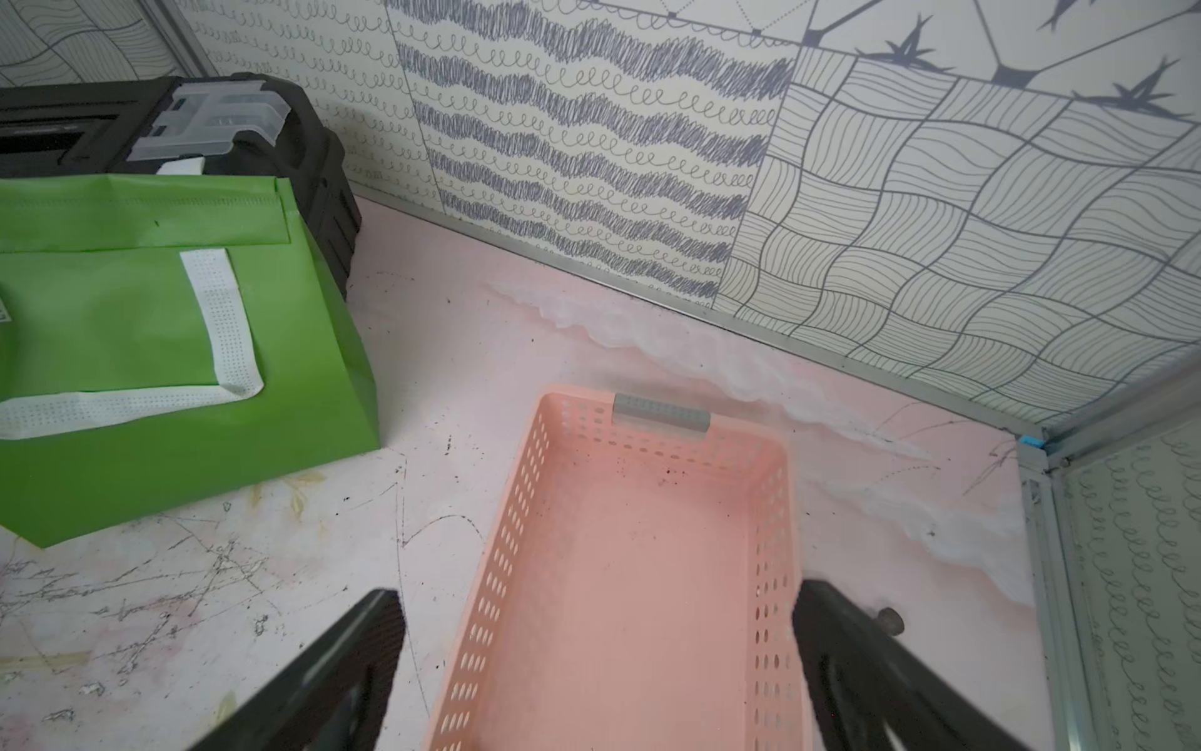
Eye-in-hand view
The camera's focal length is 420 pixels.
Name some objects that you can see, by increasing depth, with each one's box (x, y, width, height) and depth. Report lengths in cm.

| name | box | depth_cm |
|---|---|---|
| green bag | [0, 175, 380, 371] | 27.6 |
| small dark round object | [874, 607, 31, 29] | 33.1 |
| pink plastic basket | [425, 387, 386, 364] | 35.0 |
| black toolbox | [0, 73, 361, 222] | 38.4 |

